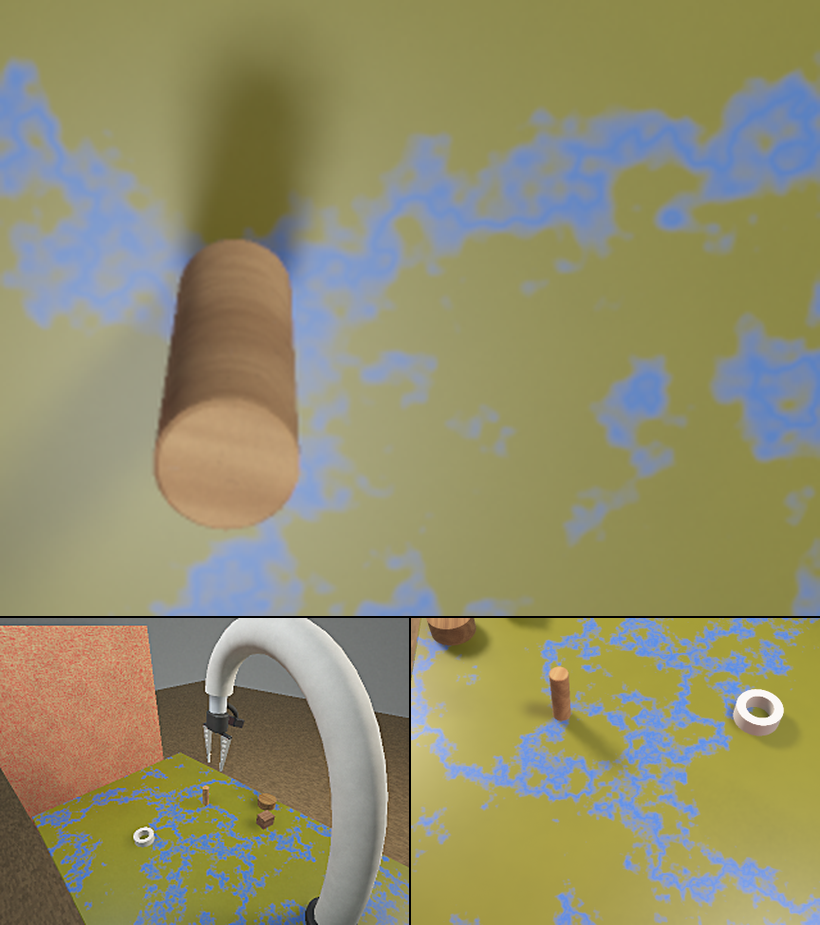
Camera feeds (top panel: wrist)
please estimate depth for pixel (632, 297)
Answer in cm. 27.1
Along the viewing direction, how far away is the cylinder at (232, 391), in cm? 20.1
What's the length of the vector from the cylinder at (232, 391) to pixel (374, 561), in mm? 96
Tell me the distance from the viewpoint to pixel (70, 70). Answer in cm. 24.6
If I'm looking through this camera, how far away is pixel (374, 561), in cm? 28.7
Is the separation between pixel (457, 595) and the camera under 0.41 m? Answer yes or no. Yes.
